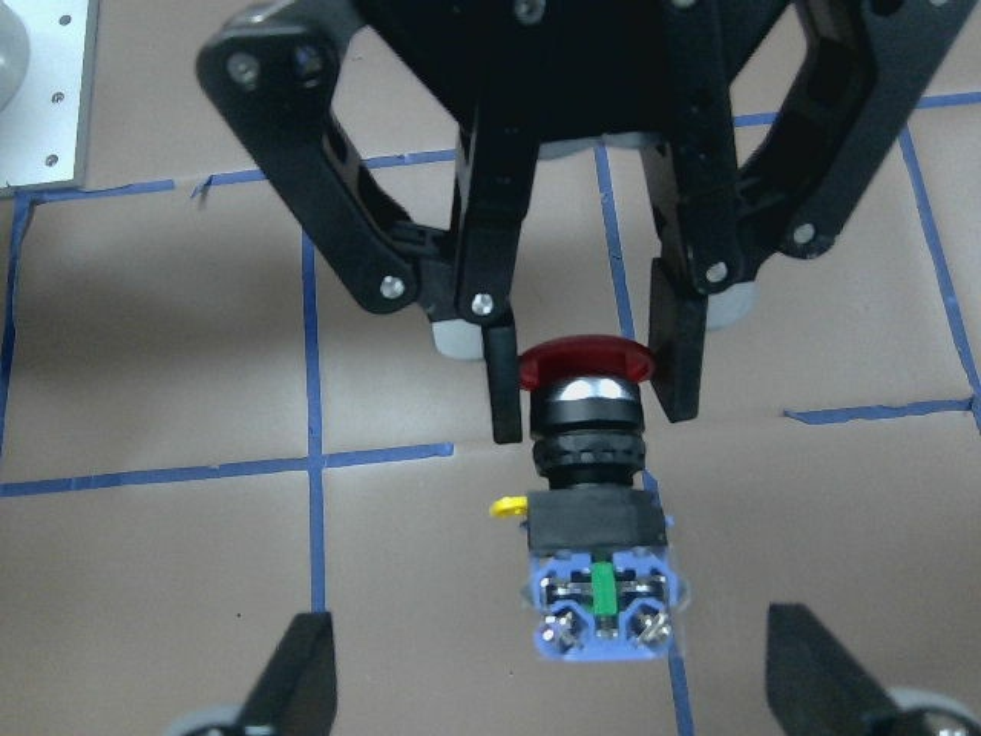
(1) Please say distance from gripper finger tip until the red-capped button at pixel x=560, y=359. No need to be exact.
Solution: 6 cm.
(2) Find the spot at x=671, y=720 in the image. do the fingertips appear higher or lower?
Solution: Higher.
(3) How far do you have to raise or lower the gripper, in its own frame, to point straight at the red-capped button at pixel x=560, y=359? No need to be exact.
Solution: 6 cm up.
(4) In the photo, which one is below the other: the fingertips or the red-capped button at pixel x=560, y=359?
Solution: The fingertips.
